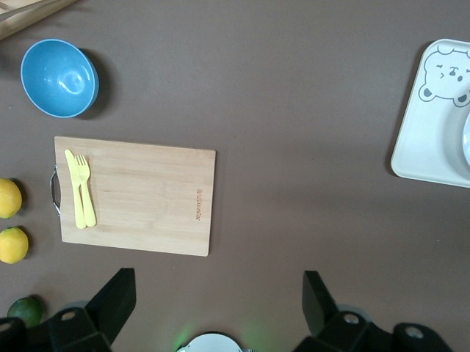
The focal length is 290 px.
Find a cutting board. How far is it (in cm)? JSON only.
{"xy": [150, 191], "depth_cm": 60.0}
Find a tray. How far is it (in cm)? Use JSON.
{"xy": [428, 152], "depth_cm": 57.7}
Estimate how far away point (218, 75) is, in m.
0.553
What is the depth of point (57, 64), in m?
0.534
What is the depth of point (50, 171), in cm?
60.6
